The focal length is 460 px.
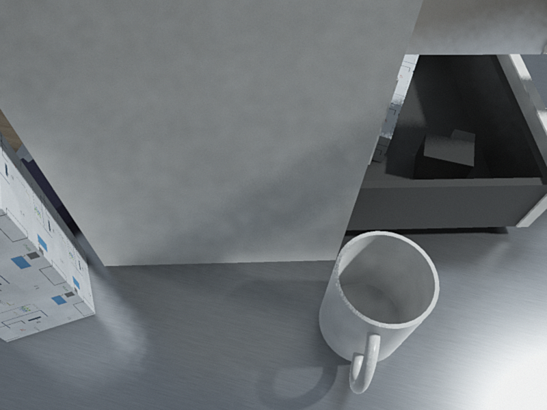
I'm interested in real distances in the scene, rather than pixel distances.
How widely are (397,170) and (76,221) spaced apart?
0.33 metres

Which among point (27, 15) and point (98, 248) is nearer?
point (27, 15)

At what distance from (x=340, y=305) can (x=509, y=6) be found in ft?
0.72

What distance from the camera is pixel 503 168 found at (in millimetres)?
478

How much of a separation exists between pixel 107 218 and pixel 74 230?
0.12 m

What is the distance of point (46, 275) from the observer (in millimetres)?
343

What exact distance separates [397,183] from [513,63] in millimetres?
198

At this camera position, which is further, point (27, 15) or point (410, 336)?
point (410, 336)

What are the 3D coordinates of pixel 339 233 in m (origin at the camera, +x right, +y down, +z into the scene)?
(0.060, 0.026, 0.416)

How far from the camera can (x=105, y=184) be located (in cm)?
33.6

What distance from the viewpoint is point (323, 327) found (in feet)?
1.34

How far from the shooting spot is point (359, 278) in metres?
0.44

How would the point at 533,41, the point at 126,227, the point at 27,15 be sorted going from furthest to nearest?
the point at 126,227 > the point at 533,41 > the point at 27,15

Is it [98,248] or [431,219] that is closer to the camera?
[98,248]

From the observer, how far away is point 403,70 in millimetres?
529

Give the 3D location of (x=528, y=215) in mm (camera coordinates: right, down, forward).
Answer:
(251, 10, 451)

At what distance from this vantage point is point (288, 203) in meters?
0.37

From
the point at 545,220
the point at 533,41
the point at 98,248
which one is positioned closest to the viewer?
the point at 533,41

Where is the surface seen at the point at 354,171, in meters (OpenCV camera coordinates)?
(0.060, -0.024, 0.337)

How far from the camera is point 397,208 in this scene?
1.417 ft

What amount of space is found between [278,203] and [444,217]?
0.18m

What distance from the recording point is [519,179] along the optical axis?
0.41 meters
